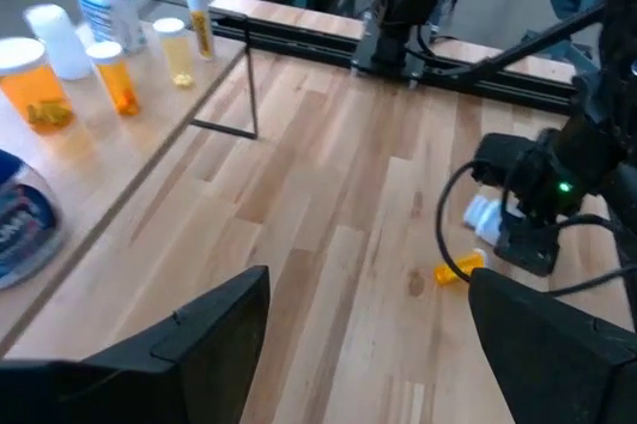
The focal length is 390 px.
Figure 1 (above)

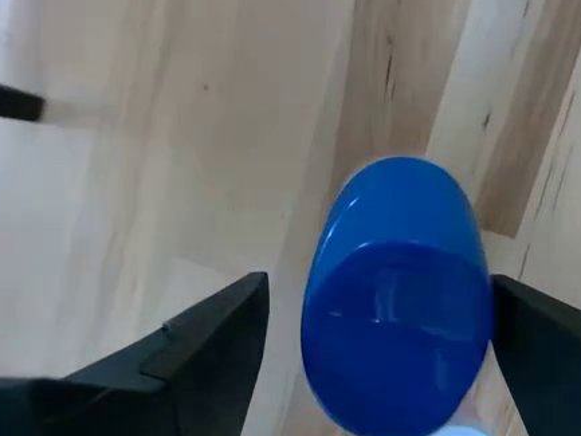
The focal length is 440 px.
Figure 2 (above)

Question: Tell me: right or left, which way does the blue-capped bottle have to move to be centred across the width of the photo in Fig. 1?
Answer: Right

